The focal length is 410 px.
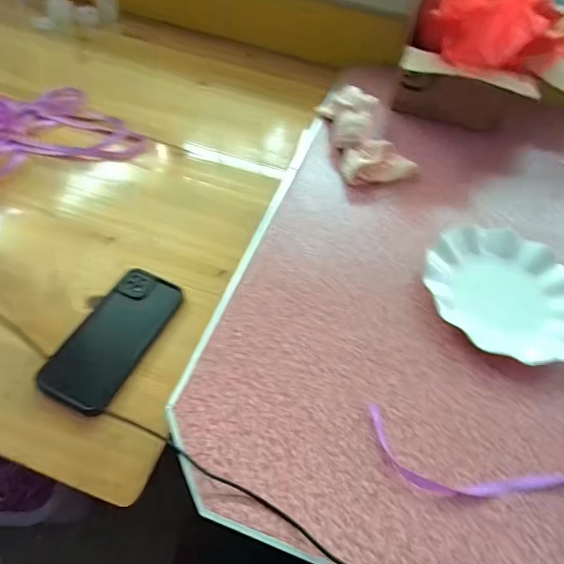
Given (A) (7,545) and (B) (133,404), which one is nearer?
(B) (133,404)

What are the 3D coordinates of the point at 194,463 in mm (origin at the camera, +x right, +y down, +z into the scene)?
(-76, 157, 352)

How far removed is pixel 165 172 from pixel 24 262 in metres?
0.225

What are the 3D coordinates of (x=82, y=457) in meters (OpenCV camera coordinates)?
(-0.184, 0.162, 0.376)

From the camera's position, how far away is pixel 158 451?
38.4cm

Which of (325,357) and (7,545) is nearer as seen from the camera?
(325,357)

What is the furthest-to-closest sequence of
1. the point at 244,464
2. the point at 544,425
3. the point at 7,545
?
the point at 7,545 → the point at 544,425 → the point at 244,464

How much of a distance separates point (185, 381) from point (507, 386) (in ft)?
1.074

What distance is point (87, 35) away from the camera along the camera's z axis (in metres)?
0.802

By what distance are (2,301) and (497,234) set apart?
1.984ft

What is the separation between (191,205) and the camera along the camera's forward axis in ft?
1.891

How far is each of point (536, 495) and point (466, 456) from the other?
0.207 ft

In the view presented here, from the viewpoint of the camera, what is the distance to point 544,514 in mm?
350

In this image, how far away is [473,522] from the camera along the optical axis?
34.4 centimetres

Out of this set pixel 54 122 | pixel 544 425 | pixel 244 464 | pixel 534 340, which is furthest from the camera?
pixel 54 122

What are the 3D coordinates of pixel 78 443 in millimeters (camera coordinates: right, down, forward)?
(-190, 151, 381)

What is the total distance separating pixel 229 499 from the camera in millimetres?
341

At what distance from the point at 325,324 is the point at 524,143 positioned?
54.6 centimetres

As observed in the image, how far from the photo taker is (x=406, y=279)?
495 mm

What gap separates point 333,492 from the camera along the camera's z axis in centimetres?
35.0

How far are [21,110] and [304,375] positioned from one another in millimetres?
594

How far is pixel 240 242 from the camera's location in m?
0.537

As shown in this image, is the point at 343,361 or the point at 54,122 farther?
the point at 54,122
